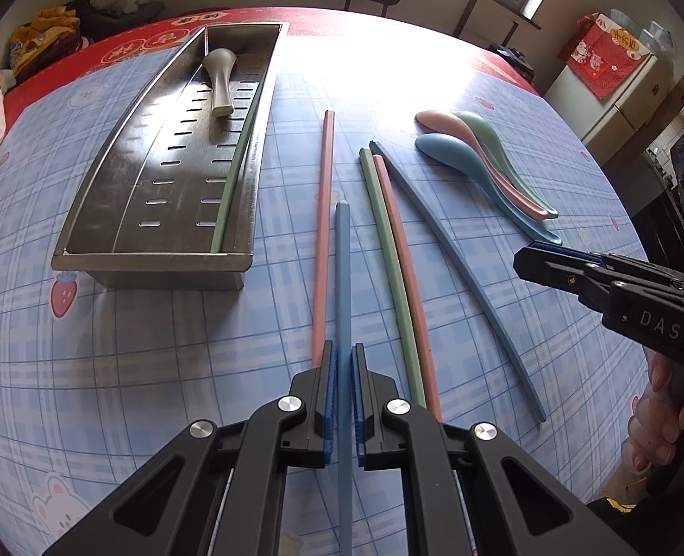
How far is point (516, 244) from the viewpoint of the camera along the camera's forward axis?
190 mm

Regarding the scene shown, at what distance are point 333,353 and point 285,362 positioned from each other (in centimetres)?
2.5

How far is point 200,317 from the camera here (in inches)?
4.83

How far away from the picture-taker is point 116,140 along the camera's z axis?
108 mm

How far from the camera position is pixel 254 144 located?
4.67 inches

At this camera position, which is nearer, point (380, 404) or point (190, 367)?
point (380, 404)

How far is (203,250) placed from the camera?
0.135 meters

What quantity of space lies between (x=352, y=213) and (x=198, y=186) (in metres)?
0.095

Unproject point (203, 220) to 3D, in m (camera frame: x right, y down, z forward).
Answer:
(-0.076, -0.032, 0.142)

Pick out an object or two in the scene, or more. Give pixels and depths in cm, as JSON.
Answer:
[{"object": "blue chopstick", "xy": [343, 265], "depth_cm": 15.0}, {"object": "checked tablecloth", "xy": [157, 363], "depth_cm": 10.9}, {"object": "metal tray", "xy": [166, 177], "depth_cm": 14.8}]

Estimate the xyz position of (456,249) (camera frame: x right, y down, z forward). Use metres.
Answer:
(0.070, -0.017, 0.166)

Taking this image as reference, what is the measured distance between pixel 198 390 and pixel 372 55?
38.5 cm

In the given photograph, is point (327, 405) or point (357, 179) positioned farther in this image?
point (357, 179)

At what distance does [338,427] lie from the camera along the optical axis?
0.117 m

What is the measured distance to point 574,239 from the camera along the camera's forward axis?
0.722 feet

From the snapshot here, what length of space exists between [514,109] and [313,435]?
47.9 cm

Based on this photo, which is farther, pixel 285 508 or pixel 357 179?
pixel 357 179

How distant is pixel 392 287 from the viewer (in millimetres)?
148
